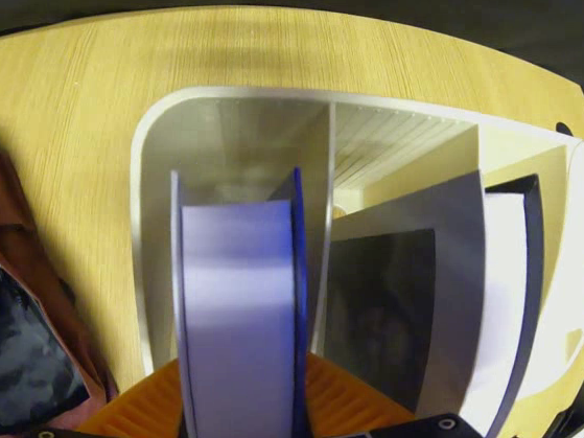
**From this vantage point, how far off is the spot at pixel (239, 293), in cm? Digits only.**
9.5

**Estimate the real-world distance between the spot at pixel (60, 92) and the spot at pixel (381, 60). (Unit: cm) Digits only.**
38.4

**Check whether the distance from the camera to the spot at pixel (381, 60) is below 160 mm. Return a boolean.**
false

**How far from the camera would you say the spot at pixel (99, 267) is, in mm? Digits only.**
285

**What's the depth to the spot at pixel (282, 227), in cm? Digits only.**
9.9

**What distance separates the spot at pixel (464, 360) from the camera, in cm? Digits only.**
9.9

